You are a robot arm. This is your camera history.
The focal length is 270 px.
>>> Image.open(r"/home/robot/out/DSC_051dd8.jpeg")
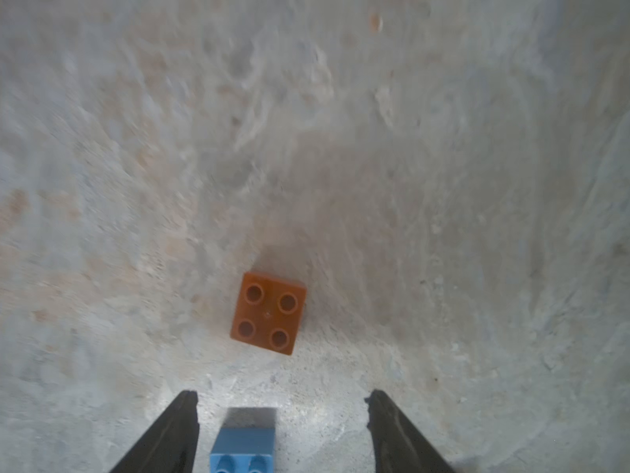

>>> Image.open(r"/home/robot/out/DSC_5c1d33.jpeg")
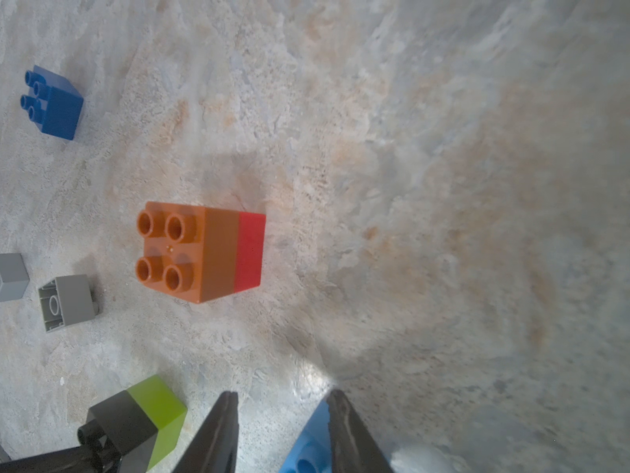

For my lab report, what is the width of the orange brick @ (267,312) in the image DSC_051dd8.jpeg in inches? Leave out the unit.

1.3

